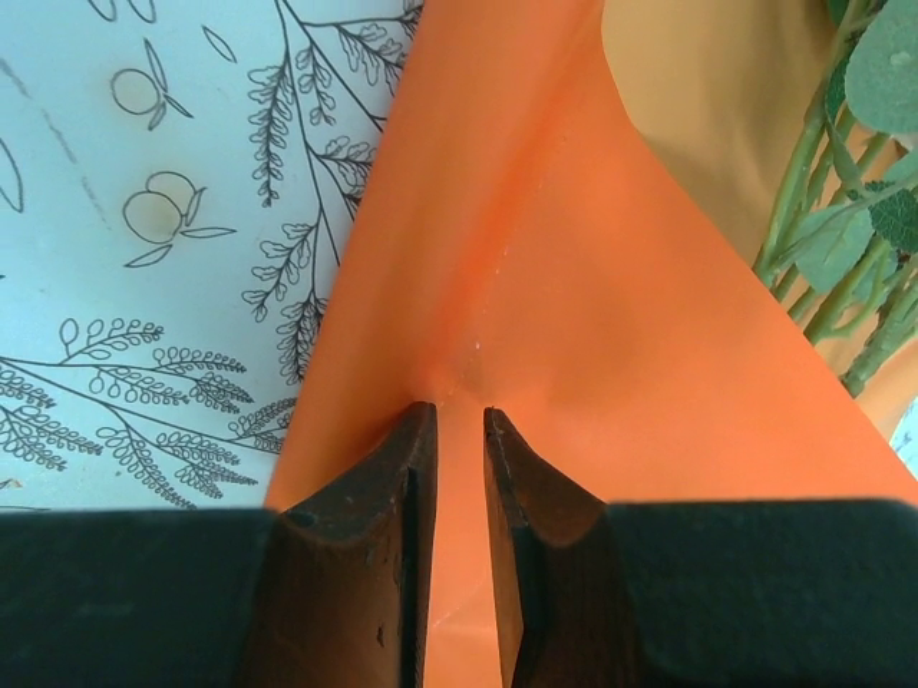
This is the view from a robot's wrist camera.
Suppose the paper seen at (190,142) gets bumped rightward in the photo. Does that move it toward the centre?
Yes.
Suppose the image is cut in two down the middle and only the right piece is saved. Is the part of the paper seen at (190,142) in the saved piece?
No.
